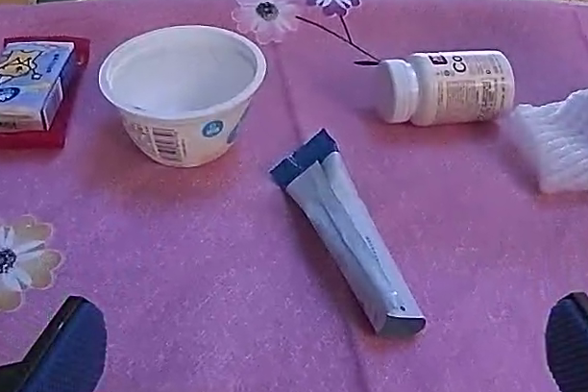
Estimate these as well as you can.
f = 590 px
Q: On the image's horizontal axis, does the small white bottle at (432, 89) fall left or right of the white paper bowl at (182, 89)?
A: Right
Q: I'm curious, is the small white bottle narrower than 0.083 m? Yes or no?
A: Yes
